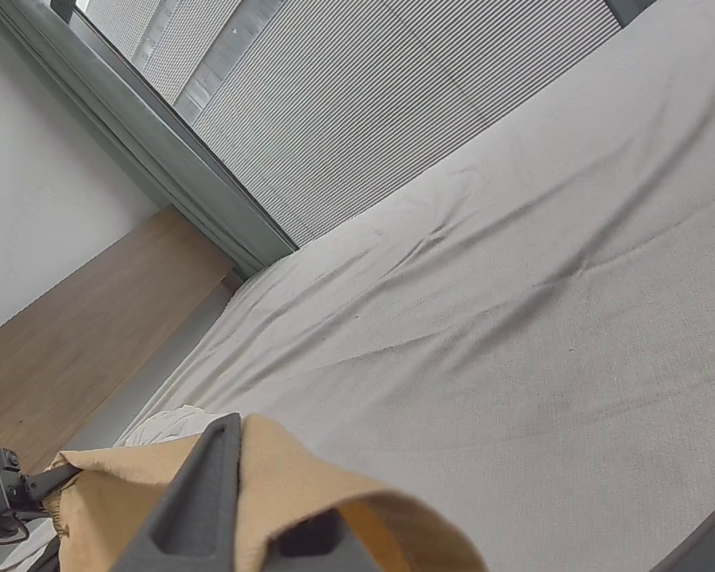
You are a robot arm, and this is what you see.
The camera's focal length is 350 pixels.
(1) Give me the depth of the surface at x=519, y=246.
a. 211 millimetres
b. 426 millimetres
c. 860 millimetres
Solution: b. 426 millimetres
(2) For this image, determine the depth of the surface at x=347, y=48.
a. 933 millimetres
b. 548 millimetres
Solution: a. 933 millimetres
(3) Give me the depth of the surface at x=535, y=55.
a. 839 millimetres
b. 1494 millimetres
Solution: a. 839 millimetres
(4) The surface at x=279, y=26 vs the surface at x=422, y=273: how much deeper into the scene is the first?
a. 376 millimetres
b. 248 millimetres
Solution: a. 376 millimetres
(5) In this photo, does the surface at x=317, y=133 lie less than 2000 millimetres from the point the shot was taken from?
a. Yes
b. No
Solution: a. Yes
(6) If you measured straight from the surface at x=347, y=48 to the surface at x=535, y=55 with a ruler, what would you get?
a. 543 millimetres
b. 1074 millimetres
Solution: a. 543 millimetres
